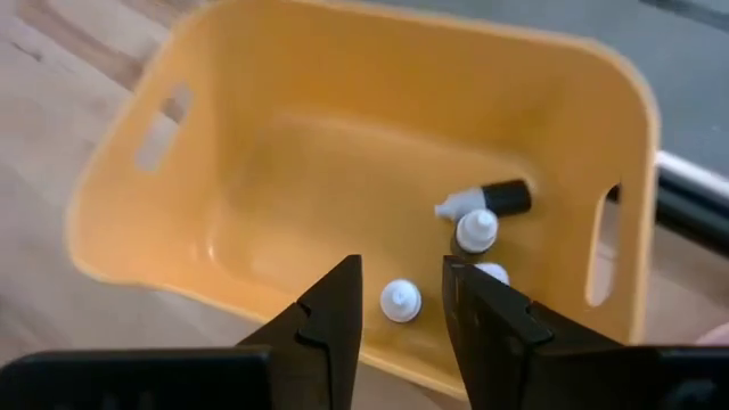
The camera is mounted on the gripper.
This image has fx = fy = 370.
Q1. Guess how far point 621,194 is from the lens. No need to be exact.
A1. 5 inches

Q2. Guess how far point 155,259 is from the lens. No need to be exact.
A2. 7 inches

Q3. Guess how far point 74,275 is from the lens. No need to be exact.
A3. 9 inches

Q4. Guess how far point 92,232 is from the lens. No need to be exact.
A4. 6 inches

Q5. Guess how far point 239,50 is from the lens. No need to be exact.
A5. 8 inches

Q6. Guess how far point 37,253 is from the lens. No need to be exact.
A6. 9 inches

